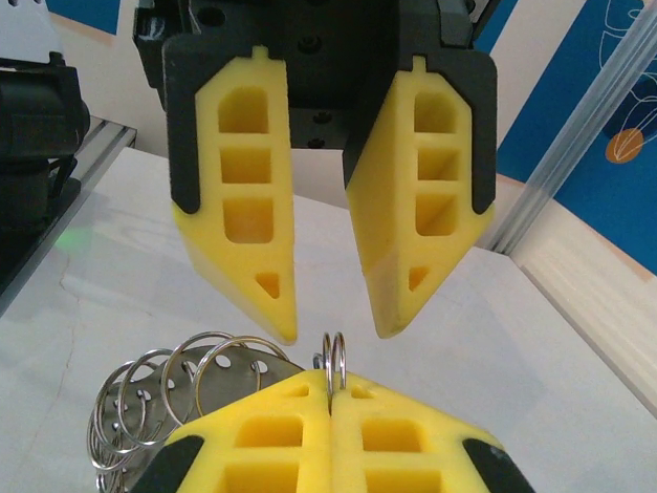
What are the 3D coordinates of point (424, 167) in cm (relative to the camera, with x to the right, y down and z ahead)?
(2.4, -2.0, 10.2)

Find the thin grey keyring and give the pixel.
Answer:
[335, 355]

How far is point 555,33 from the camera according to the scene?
25.74 inches

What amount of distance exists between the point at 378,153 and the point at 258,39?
4.1 cm

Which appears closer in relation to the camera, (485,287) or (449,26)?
(449,26)

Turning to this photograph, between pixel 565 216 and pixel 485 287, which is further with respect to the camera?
pixel 565 216

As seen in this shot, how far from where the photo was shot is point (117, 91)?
1.973 ft

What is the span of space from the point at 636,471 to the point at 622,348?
23.8 centimetres

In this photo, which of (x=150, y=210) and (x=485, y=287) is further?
(x=485, y=287)

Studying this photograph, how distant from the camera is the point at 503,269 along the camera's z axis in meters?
0.740

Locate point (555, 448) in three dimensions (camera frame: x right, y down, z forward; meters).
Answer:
(0.221, 0.196, 0.398)

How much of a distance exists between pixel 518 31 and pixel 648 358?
0.519 meters

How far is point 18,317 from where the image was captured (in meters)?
0.293

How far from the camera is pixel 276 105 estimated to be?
0.090 metres

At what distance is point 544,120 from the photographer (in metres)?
0.736

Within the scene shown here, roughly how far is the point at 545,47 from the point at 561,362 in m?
0.493

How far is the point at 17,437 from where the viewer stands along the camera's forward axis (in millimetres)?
231

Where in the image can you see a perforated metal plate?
(245,373)

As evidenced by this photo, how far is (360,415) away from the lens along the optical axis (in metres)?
0.071
